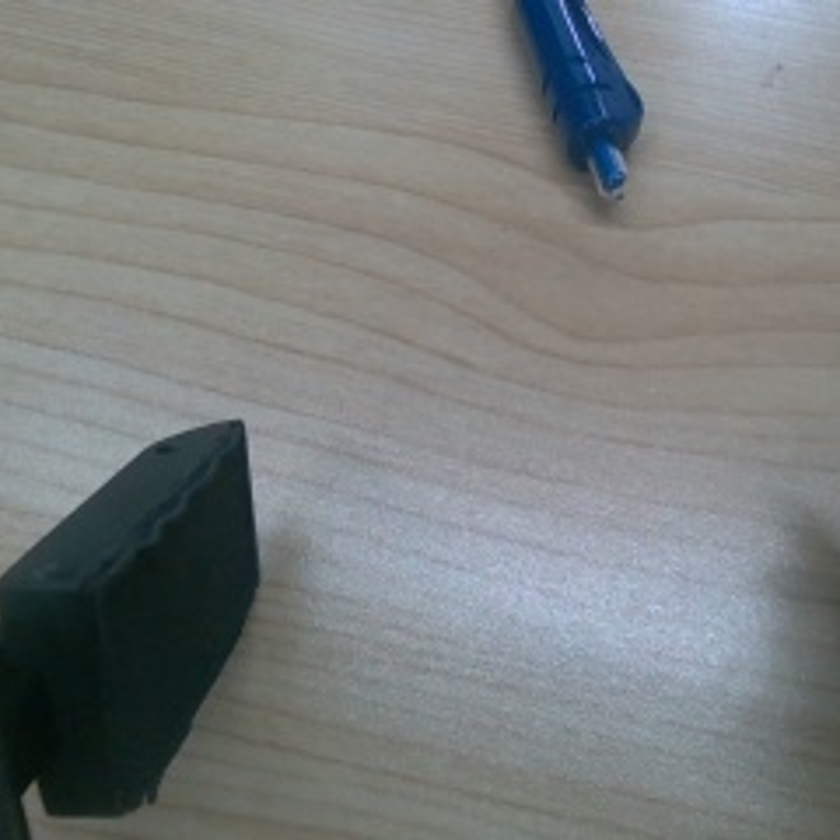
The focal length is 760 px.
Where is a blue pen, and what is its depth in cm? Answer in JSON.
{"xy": [586, 82], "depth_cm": 13.4}
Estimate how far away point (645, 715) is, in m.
0.094
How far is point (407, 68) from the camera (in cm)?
15.1
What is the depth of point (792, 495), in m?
0.108
